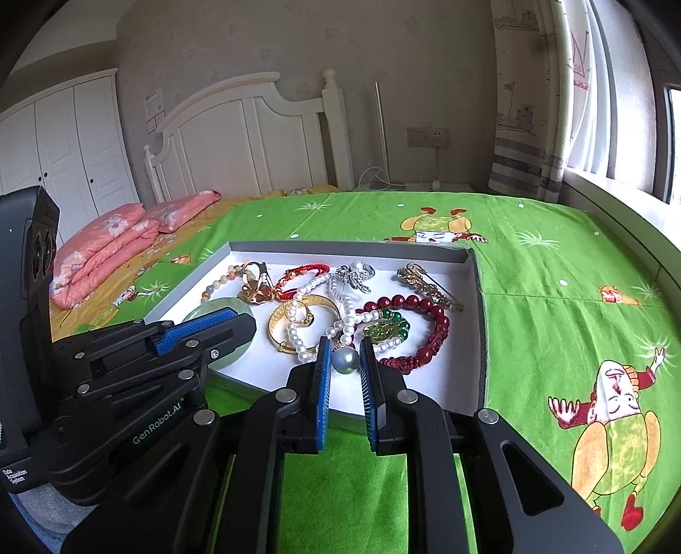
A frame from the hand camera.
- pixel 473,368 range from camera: 5.7 inches
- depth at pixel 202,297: 10.2 inches
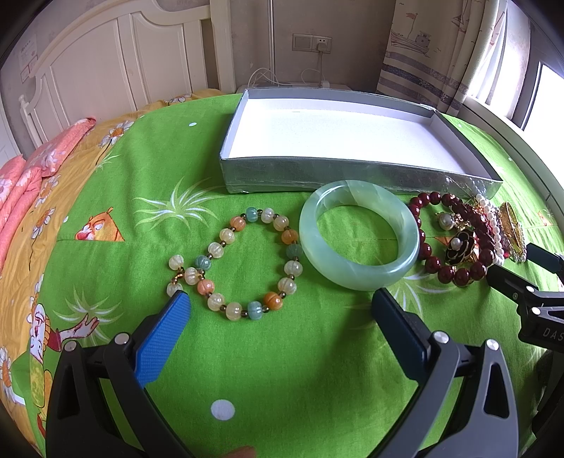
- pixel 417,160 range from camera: 7.7 inches
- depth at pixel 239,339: 4.0 inches
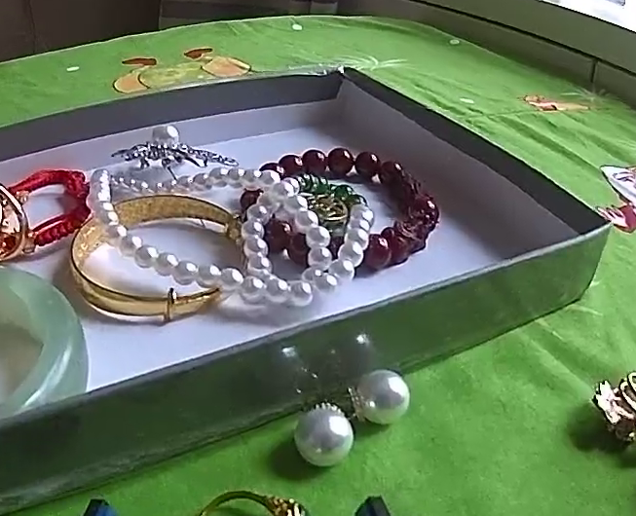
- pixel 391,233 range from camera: 8.0 inches
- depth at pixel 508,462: 5.6 inches
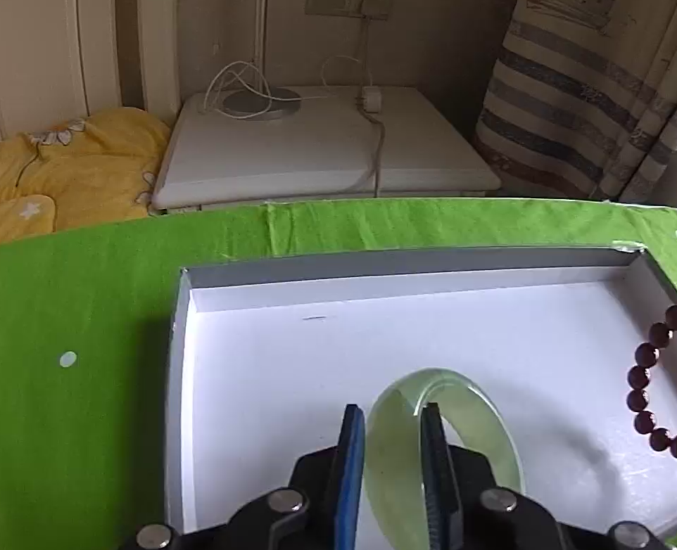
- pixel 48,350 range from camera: 7.8 inches
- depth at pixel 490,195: 26.6 inches
